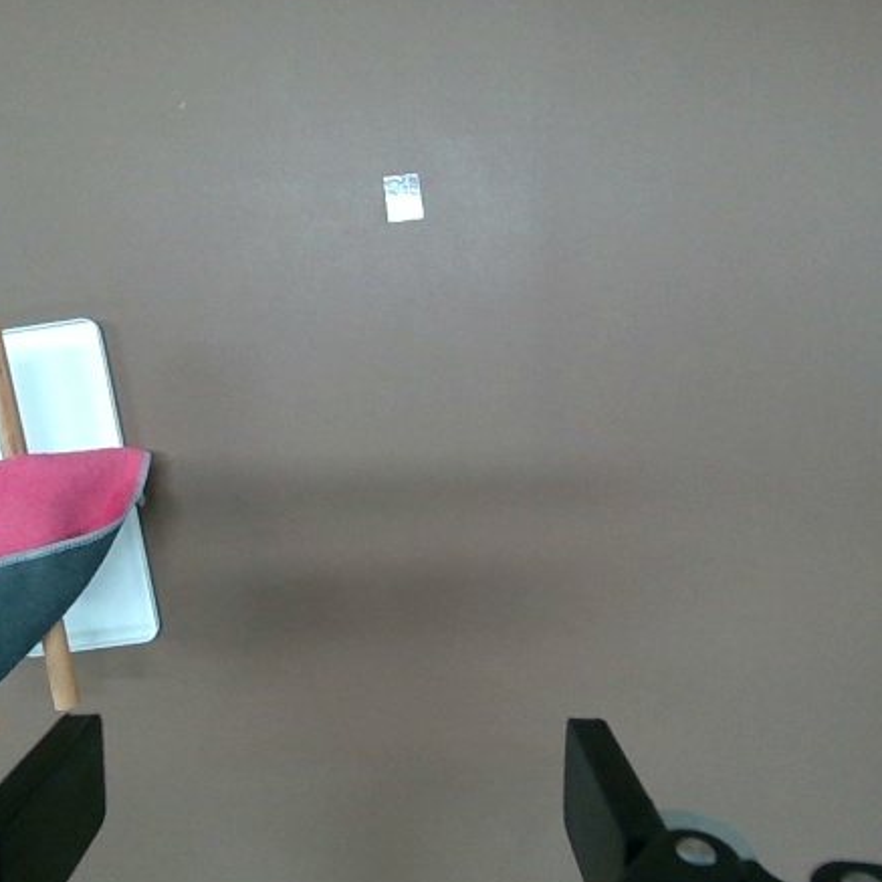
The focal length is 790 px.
What's the fingertip-to-target distance if the target is the cloth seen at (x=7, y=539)? In cm, please.
~35.8 centimeters
